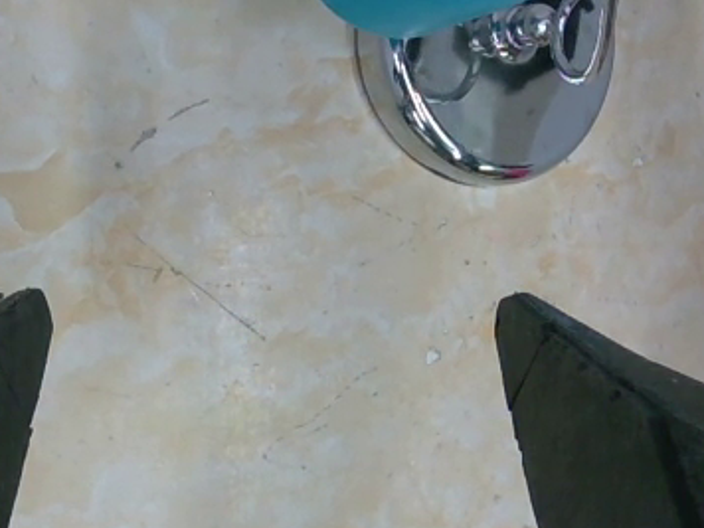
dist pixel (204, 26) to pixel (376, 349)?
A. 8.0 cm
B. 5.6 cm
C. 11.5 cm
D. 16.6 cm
D
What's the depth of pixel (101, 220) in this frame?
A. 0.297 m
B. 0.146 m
A
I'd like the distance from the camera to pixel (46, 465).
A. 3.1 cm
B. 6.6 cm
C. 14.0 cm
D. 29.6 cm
D
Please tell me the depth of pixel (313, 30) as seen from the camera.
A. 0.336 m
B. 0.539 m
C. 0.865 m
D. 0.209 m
A
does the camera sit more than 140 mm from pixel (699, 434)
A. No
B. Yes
A
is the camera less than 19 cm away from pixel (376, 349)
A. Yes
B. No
B
